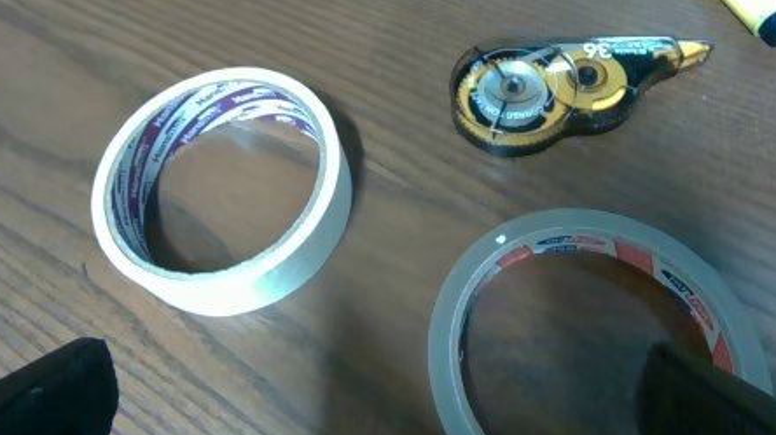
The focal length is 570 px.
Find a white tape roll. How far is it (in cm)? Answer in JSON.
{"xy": [240, 93], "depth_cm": 22.6}
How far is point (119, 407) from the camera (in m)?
0.185
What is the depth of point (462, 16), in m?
0.249
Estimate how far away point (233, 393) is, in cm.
18.3
